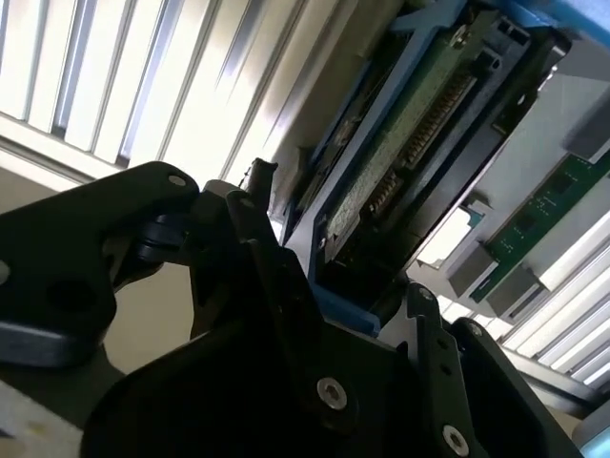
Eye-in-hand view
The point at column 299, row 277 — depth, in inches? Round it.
4 inches
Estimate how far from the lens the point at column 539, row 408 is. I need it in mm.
90 millimeters
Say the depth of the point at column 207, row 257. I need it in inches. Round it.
4 inches
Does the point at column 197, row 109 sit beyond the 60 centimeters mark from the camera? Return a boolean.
False
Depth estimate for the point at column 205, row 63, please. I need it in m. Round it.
0.21 meters
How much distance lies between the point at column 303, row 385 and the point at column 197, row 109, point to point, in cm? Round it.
20 centimeters
